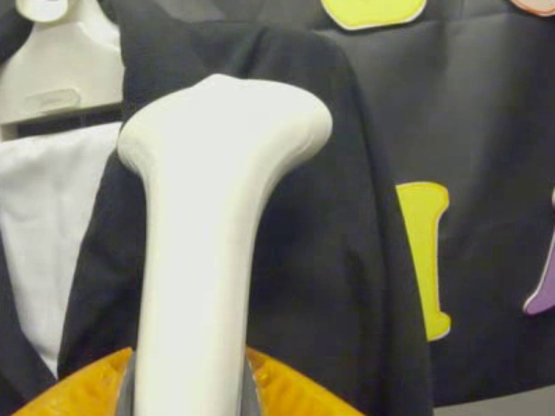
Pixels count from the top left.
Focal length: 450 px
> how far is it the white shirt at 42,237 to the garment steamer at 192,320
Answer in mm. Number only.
193
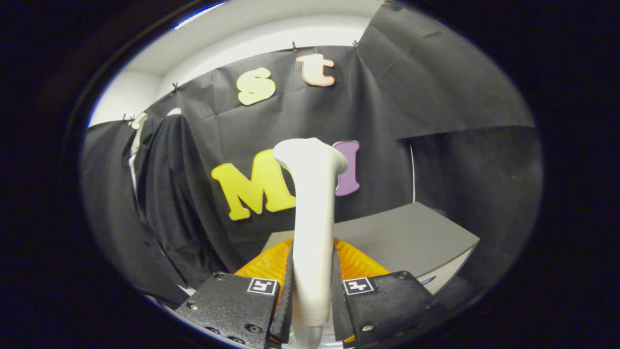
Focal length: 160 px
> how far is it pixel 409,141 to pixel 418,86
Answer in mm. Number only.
337
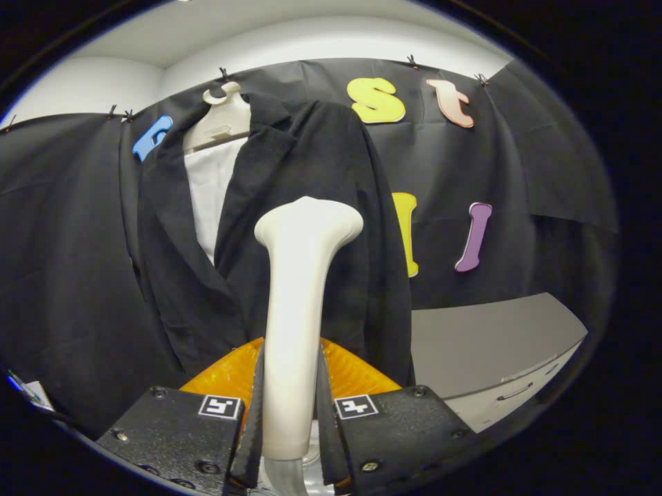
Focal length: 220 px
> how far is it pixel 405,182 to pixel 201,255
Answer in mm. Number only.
638
